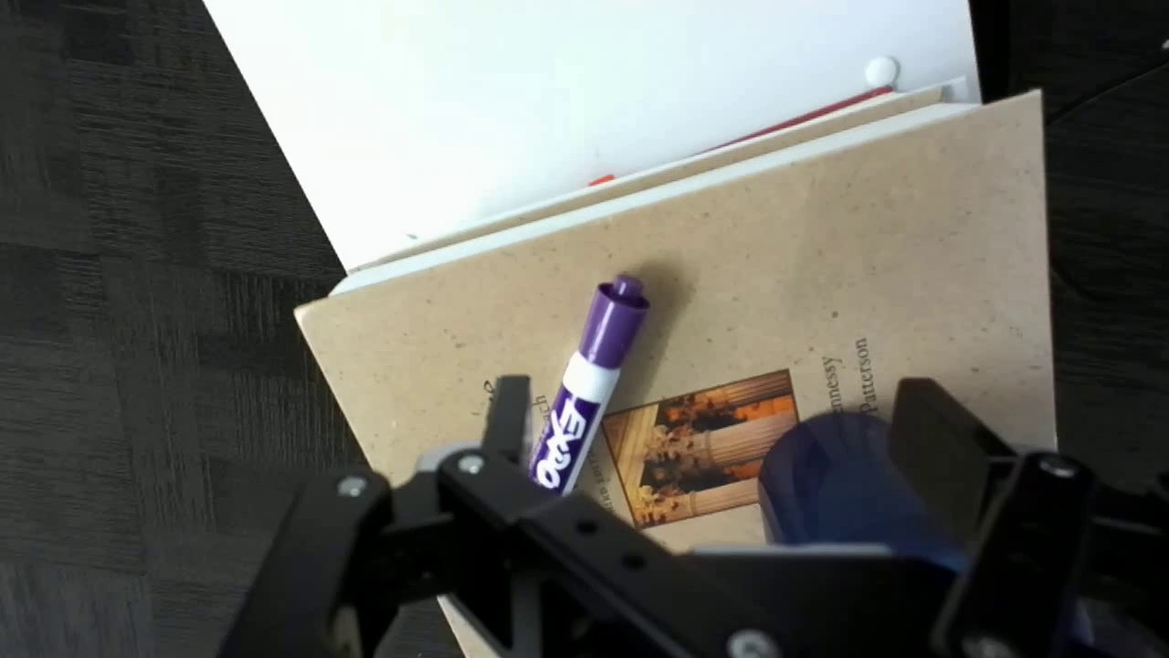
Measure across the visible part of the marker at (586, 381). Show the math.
True size ≈ 1.7 cm
Endpoints: (565, 373), (612, 392)
Size in the image = √((612 − 565)² + (392 − 373)²) = 51 px
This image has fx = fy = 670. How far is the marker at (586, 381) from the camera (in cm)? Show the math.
Distance = focal length × true size / size in the image = 670 × 1.7 / 51 = 22.3 cm
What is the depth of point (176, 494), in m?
1.143
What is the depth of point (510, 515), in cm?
9.5
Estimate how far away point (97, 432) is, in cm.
110.2
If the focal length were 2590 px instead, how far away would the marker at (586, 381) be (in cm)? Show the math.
Distance = focal length × true size / size in the image = 2590 × 1.7 / 51 = 86.3 cm
